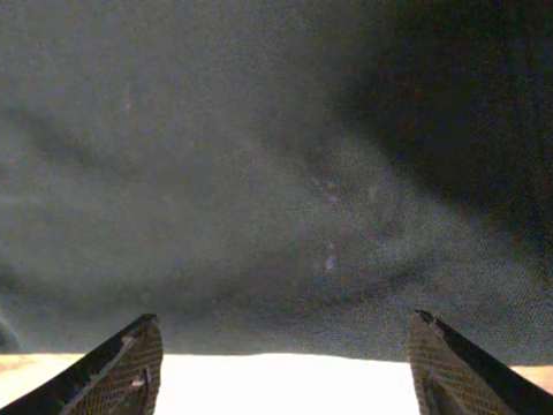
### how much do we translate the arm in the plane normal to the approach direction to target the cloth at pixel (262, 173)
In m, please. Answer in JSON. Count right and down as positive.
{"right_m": -0.009, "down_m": -0.020}

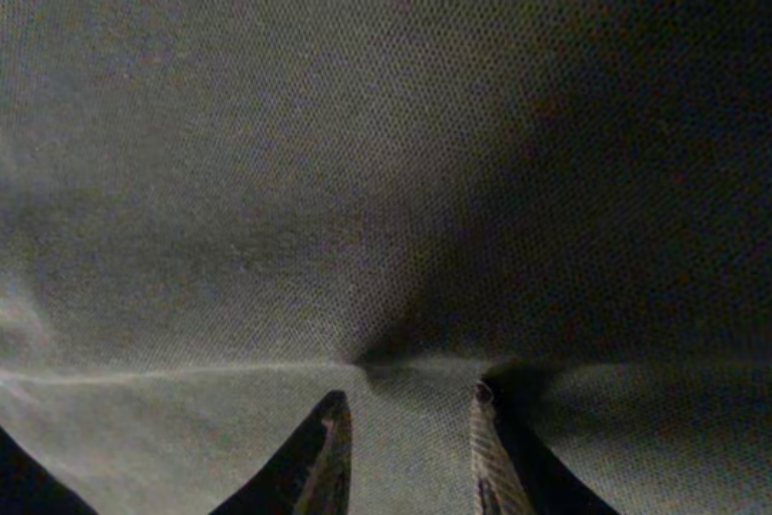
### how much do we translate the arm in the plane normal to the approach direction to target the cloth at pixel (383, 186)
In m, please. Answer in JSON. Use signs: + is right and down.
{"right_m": -0.004, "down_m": -0.047}

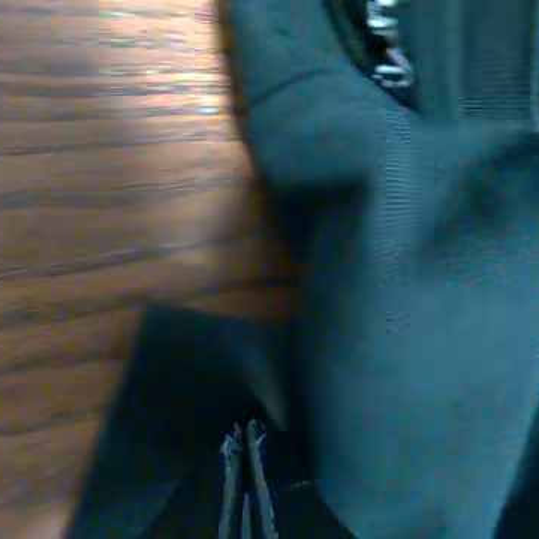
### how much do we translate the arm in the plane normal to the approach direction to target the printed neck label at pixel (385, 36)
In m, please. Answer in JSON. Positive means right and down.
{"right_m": 0.032, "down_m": -0.071}

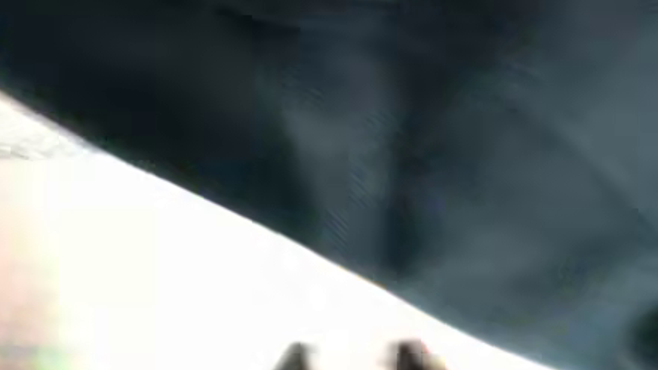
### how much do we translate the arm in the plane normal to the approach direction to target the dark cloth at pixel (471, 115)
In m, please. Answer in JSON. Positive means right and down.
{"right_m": 0.024, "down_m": -0.044}

